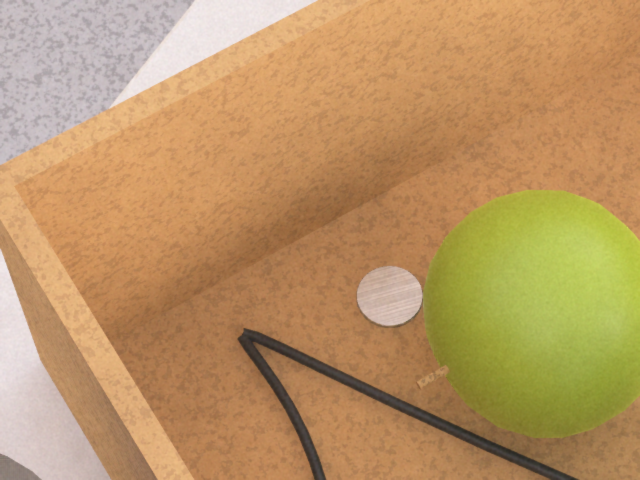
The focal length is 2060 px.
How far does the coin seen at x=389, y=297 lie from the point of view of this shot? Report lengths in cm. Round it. 66 cm.
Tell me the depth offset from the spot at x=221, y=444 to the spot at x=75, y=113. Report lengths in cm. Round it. 90 cm.
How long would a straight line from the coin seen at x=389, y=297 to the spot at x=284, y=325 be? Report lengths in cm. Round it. 3 cm.
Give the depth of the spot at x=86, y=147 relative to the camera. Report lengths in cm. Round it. 55 cm.
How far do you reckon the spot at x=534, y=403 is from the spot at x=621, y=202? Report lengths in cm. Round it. 11 cm.
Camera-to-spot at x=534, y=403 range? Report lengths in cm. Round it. 59 cm.
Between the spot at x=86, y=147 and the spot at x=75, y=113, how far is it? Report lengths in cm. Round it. 99 cm.
